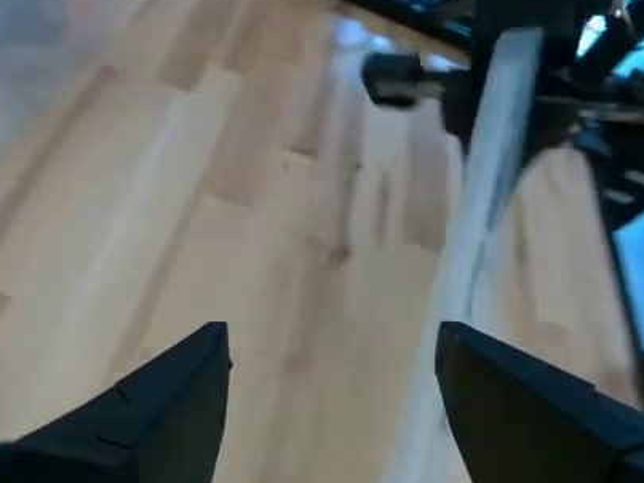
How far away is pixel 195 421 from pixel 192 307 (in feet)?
0.925

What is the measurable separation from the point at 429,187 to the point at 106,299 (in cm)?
32.5

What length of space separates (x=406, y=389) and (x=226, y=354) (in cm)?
30.5

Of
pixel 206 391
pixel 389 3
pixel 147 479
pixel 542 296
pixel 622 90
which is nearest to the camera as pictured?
pixel 147 479

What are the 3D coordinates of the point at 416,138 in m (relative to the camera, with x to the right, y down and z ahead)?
(0.097, -0.108, 0.561)

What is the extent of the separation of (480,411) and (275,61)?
518mm

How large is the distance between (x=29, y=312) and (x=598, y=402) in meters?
0.321

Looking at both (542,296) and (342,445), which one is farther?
(542,296)

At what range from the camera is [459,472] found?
1.165 ft

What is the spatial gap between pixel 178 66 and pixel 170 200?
0.166m

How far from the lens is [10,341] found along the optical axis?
291mm

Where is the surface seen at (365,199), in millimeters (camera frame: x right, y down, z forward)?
(37, -38, 478)

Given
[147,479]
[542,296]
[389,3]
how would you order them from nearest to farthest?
[147,479]
[542,296]
[389,3]

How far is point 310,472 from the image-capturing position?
31.7 cm

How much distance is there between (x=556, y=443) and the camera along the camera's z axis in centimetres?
6.6

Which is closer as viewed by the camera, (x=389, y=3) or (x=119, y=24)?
(x=119, y=24)

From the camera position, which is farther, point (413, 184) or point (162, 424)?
point (413, 184)

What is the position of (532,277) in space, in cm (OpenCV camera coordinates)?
(19.4, 3.4, 50.0)

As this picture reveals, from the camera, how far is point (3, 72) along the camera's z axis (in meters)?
0.407

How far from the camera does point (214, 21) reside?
1.812 ft

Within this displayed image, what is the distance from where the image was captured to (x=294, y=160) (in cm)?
47.2

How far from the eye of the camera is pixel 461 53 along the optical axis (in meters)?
0.704

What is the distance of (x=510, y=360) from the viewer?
3.32 inches
